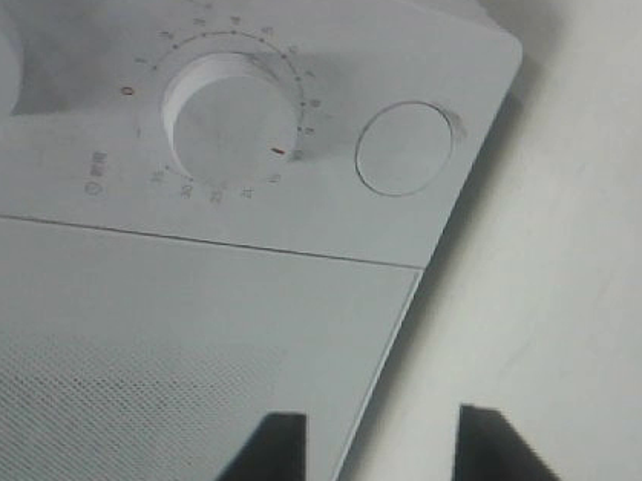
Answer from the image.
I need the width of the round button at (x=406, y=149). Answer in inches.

1.3 inches

